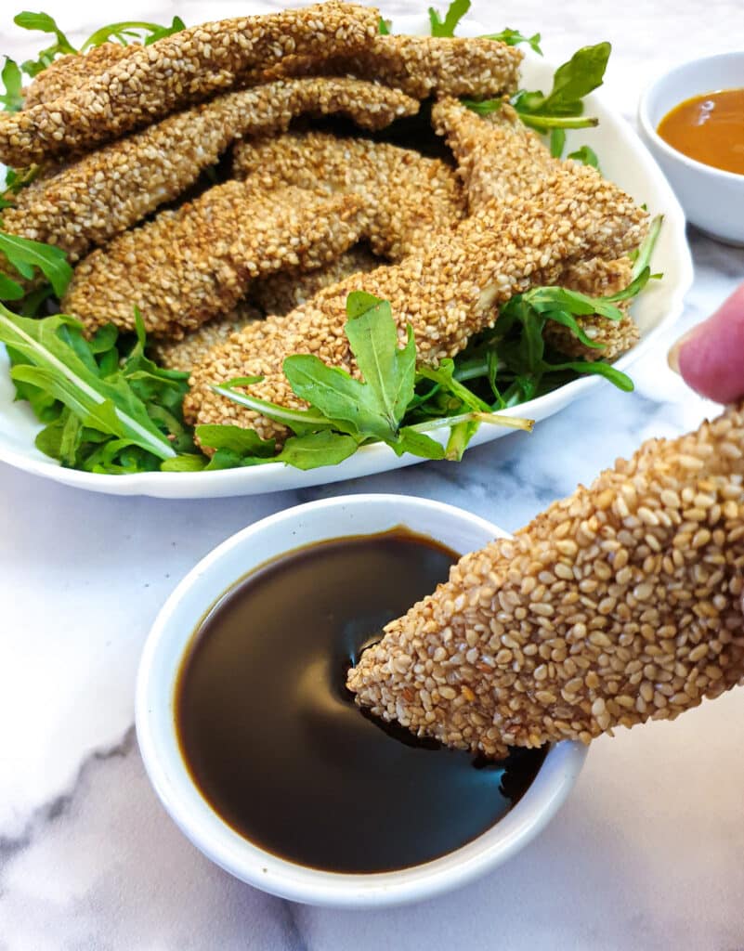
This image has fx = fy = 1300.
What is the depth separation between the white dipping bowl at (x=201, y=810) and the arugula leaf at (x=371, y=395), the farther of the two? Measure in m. 0.050
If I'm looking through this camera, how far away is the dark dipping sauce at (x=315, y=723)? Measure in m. 0.242
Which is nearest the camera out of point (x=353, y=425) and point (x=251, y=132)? point (x=353, y=425)
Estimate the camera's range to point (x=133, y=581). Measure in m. 0.286
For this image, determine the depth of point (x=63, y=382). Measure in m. 0.288
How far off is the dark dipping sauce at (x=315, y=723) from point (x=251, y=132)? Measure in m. 0.157
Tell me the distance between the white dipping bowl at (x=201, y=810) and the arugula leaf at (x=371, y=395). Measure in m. 0.094
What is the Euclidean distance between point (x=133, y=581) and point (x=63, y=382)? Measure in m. 0.047
